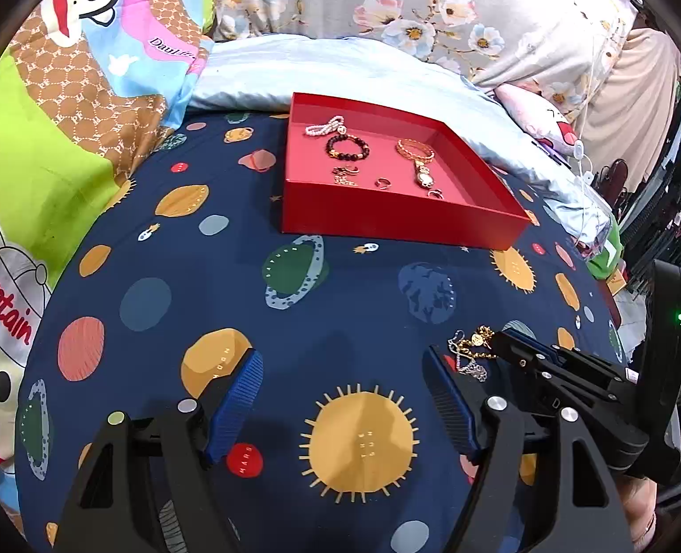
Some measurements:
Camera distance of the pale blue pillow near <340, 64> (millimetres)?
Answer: I'd estimate 573mm.
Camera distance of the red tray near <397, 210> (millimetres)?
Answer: I'd estimate 202mm.
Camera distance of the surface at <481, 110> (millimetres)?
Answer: I'd estimate 715mm.
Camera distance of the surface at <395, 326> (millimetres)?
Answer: I'd estimate 181mm.
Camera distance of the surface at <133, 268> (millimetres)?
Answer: I'd estimate 160mm.
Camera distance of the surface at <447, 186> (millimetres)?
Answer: I'd estimate 319mm.
